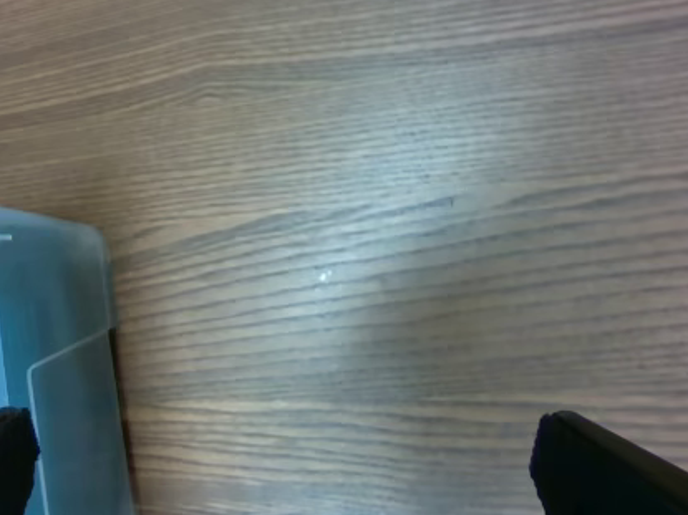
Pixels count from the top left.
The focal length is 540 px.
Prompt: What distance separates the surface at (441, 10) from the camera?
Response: 12.9 inches

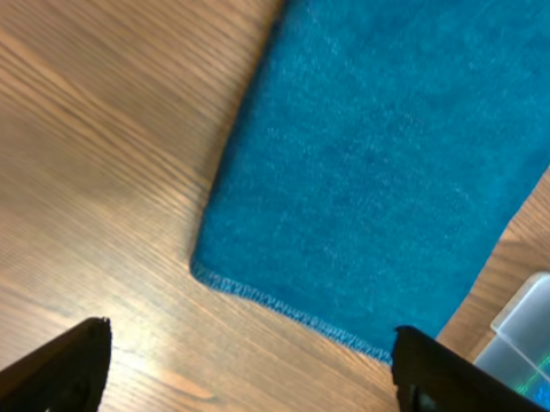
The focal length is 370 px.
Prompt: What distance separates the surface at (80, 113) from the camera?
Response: 10.3 inches

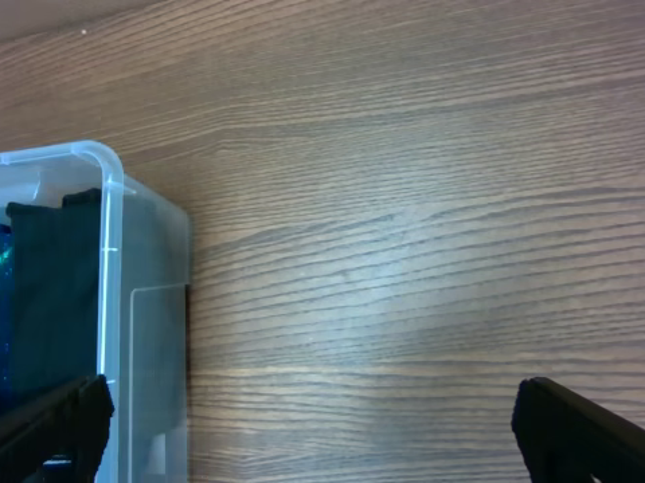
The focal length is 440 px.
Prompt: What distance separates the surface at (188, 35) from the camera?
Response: 17.2 inches

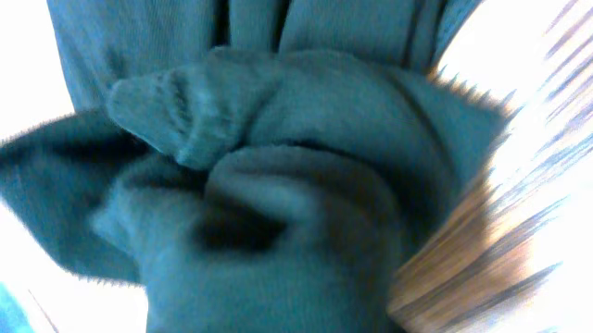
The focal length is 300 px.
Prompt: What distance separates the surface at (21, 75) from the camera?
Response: 7.9 inches

